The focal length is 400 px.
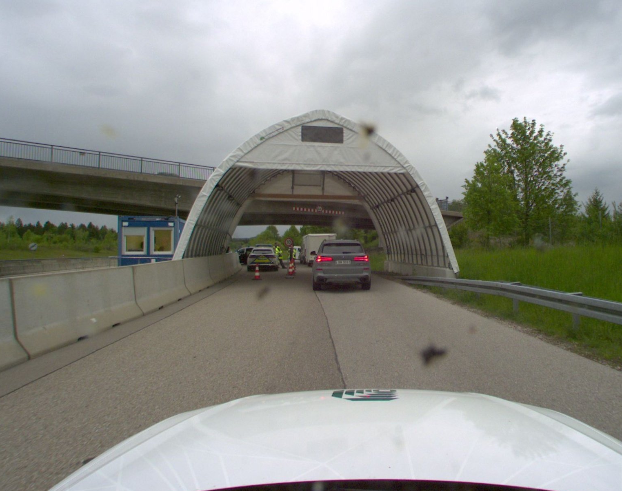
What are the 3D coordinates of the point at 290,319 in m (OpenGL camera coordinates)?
(-0.37, -1.51, -8.39)

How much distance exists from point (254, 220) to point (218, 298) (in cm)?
2953

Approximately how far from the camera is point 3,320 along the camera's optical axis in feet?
19.2

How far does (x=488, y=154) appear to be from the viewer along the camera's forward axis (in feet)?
95.5

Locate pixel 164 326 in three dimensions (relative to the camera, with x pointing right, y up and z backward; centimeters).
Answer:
(-275, -153, -810)

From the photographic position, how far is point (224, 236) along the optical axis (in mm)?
24025

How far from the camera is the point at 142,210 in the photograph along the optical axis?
118 ft

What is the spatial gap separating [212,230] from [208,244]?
879 millimetres

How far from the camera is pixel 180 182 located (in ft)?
99.5

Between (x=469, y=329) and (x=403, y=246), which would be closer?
(x=469, y=329)

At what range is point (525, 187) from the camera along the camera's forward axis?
94.6ft

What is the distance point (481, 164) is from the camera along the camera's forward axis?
25103mm

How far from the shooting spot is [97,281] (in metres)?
8.22

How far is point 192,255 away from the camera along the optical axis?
17.0 metres

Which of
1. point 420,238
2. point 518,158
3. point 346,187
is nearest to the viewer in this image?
point 420,238

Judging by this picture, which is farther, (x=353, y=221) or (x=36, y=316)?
(x=353, y=221)

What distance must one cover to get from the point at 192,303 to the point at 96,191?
22.3 metres

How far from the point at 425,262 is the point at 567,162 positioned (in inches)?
691

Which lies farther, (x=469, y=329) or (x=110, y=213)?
(x=110, y=213)

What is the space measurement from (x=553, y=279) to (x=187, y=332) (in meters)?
9.09

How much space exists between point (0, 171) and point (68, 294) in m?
24.9

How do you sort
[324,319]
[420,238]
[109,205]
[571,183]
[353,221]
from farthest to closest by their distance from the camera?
[353,221] → [109,205] → [571,183] → [420,238] → [324,319]

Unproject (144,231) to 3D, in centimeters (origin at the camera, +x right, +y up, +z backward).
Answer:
(-713, 64, -1843)
